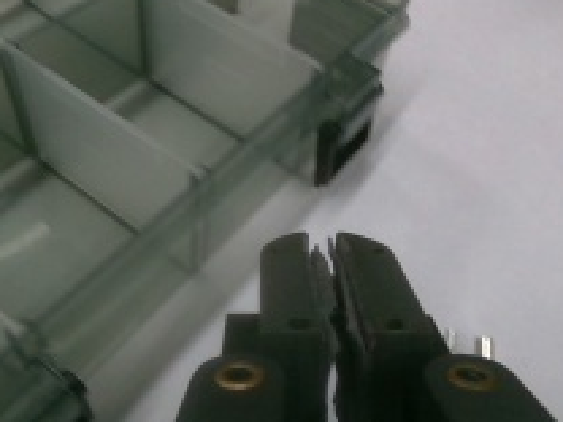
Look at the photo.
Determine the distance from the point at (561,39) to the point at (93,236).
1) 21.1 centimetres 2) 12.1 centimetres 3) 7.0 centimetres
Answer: 1)
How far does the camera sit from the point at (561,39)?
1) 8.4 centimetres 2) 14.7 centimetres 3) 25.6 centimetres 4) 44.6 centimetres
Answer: 3)
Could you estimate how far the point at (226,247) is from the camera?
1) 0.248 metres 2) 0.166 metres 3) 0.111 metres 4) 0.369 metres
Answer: 2)
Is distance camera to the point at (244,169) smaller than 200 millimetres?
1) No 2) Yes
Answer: 2)
